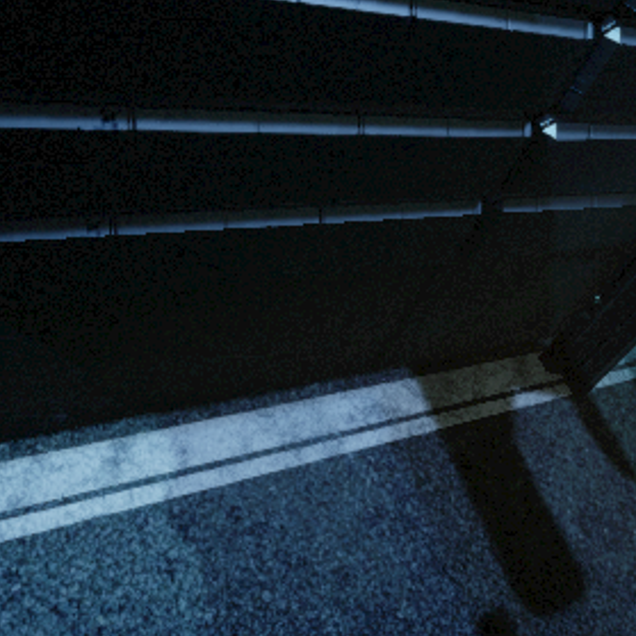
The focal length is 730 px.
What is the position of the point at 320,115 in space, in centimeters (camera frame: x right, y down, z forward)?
(3, -136, 478)

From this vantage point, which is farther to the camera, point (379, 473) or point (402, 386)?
point (402, 386)

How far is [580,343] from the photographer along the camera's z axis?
906cm

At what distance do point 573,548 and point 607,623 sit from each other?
2.62ft

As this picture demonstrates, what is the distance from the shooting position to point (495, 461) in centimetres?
853

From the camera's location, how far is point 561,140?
5.75m

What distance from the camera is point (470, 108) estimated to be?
5.07 m

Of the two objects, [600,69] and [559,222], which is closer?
[600,69]

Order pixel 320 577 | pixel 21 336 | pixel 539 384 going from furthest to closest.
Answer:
1. pixel 539 384
2. pixel 320 577
3. pixel 21 336

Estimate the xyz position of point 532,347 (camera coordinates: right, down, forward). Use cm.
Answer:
(297, 40, 978)

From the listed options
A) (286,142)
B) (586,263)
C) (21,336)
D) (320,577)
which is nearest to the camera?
(286,142)

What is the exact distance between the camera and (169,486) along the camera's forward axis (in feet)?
24.2

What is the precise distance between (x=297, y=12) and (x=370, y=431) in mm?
5307

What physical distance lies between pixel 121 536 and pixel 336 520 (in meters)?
1.98

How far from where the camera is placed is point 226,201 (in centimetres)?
508

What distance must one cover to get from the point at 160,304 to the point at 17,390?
1.41 meters

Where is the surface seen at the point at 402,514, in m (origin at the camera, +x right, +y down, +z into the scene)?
(0.94, 2.01, 7.83)

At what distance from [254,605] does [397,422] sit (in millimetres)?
2488

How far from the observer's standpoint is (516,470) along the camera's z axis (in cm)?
853

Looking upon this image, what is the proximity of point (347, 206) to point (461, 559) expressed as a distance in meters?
4.11

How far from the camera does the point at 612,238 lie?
7.57 meters

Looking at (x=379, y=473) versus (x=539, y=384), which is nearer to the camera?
(x=379, y=473)

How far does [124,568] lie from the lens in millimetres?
6866
